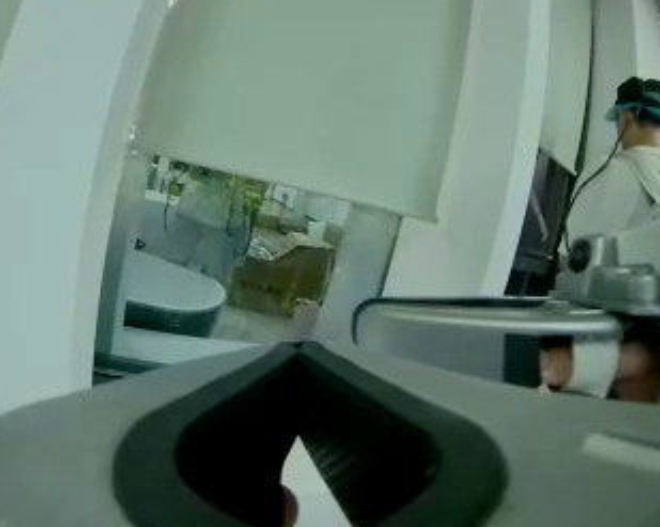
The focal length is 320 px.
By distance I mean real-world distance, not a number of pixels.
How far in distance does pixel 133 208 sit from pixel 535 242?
59.85 inches

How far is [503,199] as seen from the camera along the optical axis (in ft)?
2.392

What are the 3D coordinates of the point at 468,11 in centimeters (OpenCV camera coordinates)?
(44.1, -73.0, 75.1)

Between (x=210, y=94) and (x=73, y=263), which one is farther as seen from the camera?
(x=210, y=94)

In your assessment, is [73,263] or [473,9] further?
[473,9]

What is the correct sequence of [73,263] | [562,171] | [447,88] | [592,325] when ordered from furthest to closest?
[562,171] → [447,88] → [73,263] → [592,325]

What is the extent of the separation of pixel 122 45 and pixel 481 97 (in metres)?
0.850

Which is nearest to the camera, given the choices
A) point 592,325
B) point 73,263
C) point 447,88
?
point 592,325

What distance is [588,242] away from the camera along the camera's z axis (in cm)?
13.5

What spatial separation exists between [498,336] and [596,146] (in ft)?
5.226

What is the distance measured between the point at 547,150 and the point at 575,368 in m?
1.323

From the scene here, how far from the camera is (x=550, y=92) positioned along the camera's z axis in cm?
102.4

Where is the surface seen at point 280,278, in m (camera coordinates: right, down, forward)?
(-0.160, 0.051, 1.066)

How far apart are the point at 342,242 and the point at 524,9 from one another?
2.932 ft

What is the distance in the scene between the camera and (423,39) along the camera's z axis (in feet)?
2.353

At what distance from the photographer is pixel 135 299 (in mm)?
1011

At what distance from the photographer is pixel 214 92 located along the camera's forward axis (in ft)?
1.860

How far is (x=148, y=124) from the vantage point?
0.536 metres

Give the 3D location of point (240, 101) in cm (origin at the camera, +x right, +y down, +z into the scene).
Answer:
(-18.4, -33.2, 59.2)

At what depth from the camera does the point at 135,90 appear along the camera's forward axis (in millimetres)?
479

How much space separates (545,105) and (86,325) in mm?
1577

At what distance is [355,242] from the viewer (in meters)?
1.095

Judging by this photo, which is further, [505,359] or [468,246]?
[468,246]
